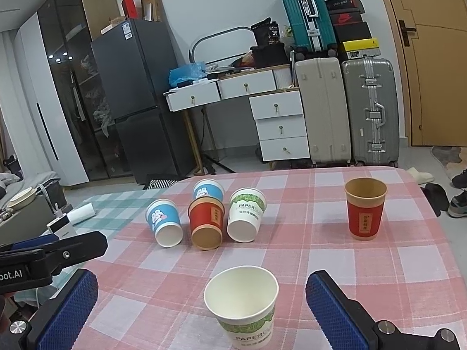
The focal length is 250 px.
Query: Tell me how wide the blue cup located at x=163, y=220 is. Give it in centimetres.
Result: I'd put it at 6.0 centimetres.
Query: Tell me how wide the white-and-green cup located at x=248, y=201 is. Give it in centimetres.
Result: I'd put it at 6.0 centimetres.
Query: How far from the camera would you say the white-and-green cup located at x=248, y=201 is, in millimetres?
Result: It's roughly 452 millimetres from the lens.
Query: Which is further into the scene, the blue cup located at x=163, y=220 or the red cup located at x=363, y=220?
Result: The blue cup sits farther back.
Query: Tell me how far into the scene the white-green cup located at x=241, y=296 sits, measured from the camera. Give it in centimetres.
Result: It's about 27.1 centimetres away.
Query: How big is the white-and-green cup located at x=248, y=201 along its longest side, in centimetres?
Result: 10.4 centimetres.
